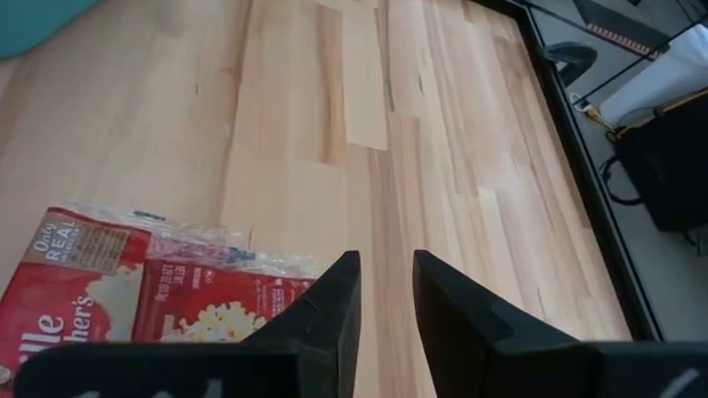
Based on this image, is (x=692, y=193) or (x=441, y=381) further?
(x=692, y=193)

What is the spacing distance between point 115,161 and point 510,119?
15.63 inches

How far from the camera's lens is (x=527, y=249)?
34.7 cm

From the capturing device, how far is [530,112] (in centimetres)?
45.7

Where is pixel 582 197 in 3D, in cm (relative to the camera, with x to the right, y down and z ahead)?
(26.2, -0.1, 41.8)

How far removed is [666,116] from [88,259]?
2.387 metres

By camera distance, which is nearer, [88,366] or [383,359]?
[88,366]

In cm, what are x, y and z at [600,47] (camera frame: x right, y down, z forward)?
(183.7, -113.0, 270.8)

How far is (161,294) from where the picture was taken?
0.194 m

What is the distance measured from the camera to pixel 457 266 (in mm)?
305

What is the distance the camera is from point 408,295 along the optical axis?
10.83 inches

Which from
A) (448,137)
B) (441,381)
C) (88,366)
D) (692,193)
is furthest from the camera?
(692,193)

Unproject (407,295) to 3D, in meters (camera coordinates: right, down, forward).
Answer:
(0.040, 0.073, 0.275)

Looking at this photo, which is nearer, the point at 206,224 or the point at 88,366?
the point at 88,366

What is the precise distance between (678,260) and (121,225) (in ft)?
8.019

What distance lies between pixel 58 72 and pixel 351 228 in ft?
0.744

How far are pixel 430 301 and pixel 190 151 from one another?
0.224 m

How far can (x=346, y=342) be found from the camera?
70mm

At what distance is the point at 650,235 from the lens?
183.7 cm

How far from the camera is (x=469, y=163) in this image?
36.8cm

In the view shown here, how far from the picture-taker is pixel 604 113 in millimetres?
2193

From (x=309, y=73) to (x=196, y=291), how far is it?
218 millimetres

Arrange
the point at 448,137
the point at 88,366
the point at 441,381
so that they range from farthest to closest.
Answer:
1. the point at 448,137
2. the point at 441,381
3. the point at 88,366
